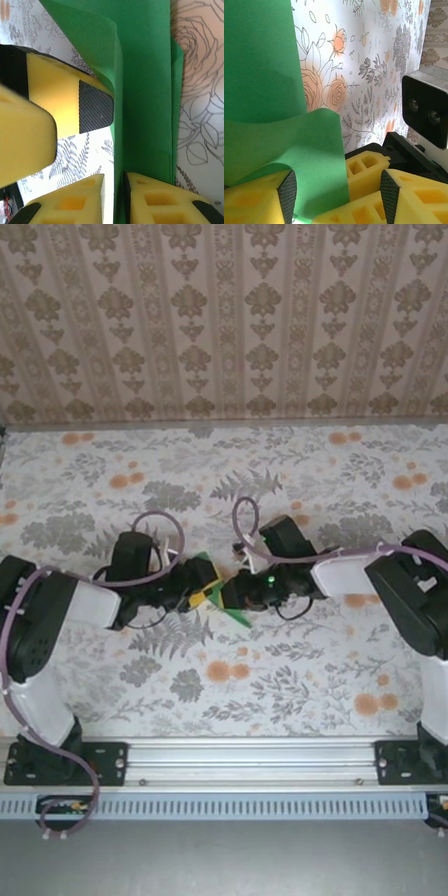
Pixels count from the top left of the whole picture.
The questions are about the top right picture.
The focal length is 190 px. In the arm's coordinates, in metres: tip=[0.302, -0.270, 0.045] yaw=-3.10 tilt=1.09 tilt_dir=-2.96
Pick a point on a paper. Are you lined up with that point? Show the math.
Paper: at (238, 67)
Spot straight below the gripper: (312, 169)
Error right in the picture ≈ -0.027 m
Error up in the picture ≈ 0.057 m
Picture right, in the arm's axes = (cos(yaw), sin(yaw)) = (cos(-3.10), sin(-3.10)) = (-0.999, -0.042)
Picture up, in the arm's axes = (-sin(yaw), cos(yaw)) = (0.042, -0.999)
Move = error right × picture right + error up × picture up = -0.027 × (-0.999, -0.042) + 0.057 × (0.042, -0.999) = (0.029, -0.056) m
New position = tip + move = (0.302, -0.270) + (0.029, -0.056) = (0.331, -0.326) m
Length of the move = √(0.029² + (-0.056)²) = 0.063 m
Lined up (within 0.02 m)? 0.063 ≥ 0.02, so no
